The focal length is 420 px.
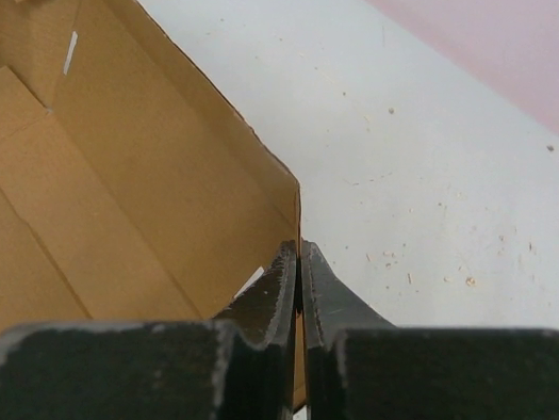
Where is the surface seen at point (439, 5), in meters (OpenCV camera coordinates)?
(0.199, -0.256, 0.506)

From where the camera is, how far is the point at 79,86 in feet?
0.816

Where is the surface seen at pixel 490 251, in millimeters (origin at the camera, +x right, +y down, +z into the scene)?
(214, 41, 414)

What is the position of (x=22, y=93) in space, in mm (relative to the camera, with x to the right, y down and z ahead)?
(-155, -71, 256)

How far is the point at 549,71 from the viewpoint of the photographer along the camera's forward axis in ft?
1.644

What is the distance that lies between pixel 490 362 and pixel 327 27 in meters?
0.540

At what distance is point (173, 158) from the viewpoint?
22.6cm

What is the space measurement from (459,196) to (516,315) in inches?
5.15

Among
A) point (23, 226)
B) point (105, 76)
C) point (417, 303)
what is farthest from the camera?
point (417, 303)

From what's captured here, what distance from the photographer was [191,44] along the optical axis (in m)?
0.419

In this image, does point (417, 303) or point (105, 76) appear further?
point (417, 303)

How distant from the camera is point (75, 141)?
0.269 meters

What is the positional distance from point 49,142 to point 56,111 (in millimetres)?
20

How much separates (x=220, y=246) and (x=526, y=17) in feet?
1.573

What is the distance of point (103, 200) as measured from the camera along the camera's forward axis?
26.4 cm

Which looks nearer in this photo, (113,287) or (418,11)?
(113,287)

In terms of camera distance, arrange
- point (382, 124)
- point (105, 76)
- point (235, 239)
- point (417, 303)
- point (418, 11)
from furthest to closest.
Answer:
point (418, 11) → point (382, 124) → point (417, 303) → point (105, 76) → point (235, 239)

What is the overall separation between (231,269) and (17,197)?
0.148 meters

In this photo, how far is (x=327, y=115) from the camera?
1.422ft

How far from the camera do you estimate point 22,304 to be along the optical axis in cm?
23.9

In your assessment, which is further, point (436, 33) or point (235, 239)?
point (436, 33)

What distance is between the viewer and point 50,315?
24.1cm

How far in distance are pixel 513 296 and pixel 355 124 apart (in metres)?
0.234
